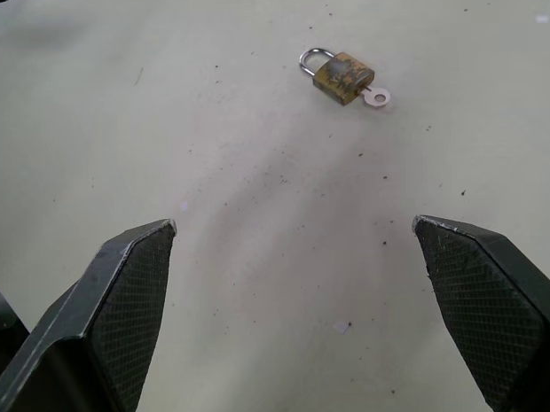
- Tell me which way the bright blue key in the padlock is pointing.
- The key in the padlock isn't bright blue; it is a pale, whitish colour, and its head sticks out toward the lower right of the photo.
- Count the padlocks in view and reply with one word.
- One
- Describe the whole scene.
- A small, worn brass-coloured padlock with a silver shackle and a key in it lies on a pale surface scattered with dark specks. Two black gripper fingers with textured inner faces reach in from the lower left and lower right. Nothing is held between them.
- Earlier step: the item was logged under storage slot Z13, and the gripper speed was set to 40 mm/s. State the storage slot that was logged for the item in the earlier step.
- The item was logged under storage slot Z13.
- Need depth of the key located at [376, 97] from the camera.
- Looks like 6 in.
